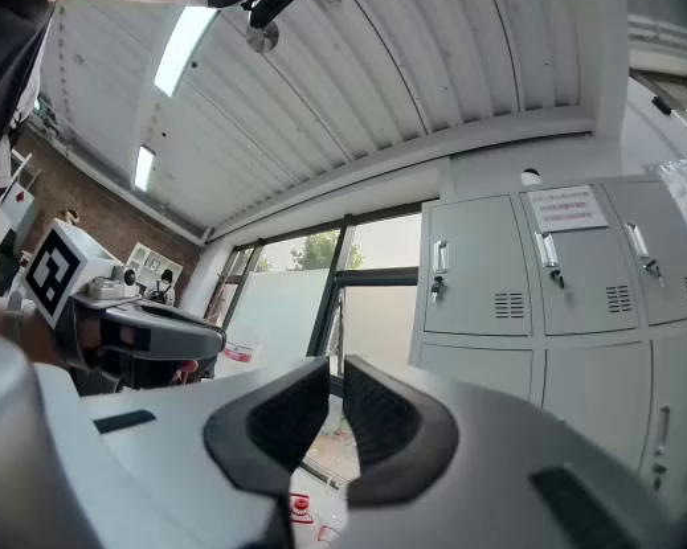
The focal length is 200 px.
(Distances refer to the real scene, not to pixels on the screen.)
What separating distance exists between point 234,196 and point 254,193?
0.442 metres

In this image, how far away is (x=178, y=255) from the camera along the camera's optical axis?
386.5cm

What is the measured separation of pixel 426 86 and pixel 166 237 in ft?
17.868

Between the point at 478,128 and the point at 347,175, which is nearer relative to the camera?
the point at 478,128

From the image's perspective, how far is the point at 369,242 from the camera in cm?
186.5

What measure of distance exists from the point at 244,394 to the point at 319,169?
7.311 ft

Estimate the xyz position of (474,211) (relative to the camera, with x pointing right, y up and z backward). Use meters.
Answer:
(0.404, 0.190, -0.536)

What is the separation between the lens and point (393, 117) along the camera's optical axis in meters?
1.260

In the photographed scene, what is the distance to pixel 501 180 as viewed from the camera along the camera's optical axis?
0.987 metres

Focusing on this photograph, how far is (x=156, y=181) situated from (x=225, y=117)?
2549 millimetres

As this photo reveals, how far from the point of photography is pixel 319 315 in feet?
5.442

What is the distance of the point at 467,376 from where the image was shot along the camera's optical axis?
390mm

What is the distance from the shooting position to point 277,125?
1.502m

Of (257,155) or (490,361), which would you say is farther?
(257,155)

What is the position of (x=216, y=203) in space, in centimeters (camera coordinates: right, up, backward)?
(-219.2, 121.9, -295.5)

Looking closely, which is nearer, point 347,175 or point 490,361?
point 490,361

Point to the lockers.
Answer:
(528,286)

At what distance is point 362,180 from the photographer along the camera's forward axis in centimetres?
171.2
